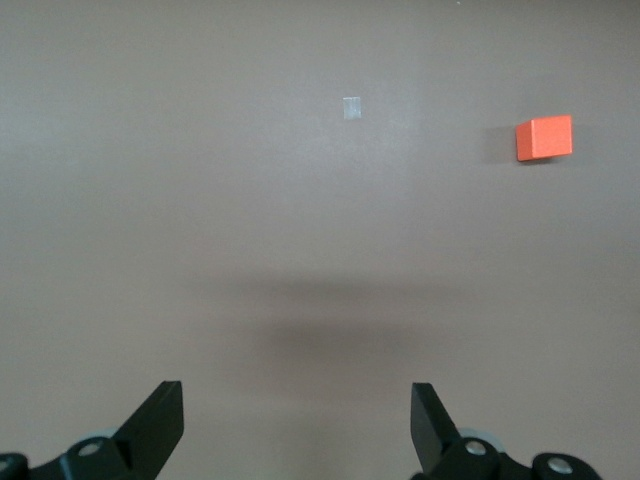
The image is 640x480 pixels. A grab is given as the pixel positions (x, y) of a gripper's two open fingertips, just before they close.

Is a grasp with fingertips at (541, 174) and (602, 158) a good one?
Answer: No

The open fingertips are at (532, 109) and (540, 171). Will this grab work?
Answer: Yes

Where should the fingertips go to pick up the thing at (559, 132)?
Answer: [[539, 115], [541, 164]]

